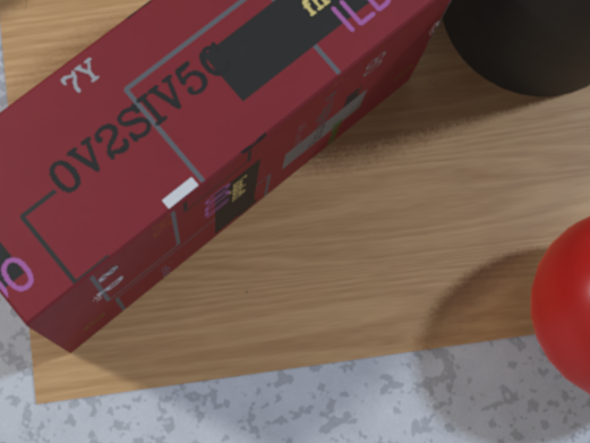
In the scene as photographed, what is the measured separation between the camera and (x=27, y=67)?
1.363 ft

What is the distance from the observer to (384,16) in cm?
32.7

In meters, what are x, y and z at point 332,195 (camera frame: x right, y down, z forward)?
(0.015, -0.010, 0.414)

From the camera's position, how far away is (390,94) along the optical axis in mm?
421

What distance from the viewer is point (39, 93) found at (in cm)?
31.4

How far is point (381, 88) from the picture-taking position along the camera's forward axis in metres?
0.395

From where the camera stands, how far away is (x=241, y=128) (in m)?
0.317

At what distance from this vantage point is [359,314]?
405mm

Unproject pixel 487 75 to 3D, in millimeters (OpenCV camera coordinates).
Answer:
(77, -58, 424)

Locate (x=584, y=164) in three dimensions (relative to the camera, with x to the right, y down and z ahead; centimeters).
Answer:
(11.5, -2.3, 42.4)

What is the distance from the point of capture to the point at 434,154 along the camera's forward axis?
1.378 feet

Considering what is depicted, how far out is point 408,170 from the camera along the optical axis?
418mm
